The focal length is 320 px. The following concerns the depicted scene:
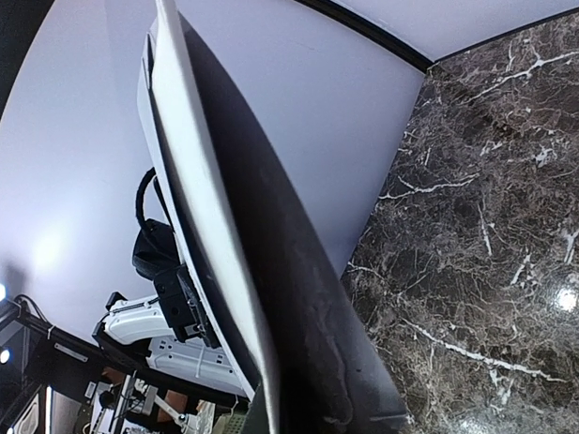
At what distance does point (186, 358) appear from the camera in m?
0.495

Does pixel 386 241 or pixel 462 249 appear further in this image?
pixel 386 241

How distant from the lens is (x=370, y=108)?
71.5 cm

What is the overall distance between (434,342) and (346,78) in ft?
1.927

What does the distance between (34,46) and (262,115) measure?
0.615 meters

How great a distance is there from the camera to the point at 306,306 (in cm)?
7.8

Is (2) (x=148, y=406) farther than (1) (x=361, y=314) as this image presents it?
Yes

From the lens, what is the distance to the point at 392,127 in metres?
0.730

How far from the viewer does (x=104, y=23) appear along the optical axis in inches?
22.33

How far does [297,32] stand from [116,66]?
1.379ft

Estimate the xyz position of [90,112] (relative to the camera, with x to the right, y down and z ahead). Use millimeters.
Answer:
(-443, -237, 598)

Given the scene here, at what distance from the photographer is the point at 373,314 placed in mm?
536

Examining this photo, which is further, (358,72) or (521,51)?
(358,72)

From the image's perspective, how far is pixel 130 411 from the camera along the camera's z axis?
0.795 meters

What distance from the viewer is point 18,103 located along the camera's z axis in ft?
1.810

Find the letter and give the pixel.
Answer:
(198,208)

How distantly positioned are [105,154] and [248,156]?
2.229 ft

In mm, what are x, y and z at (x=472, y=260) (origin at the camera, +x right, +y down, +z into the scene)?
(241, 56, 374)
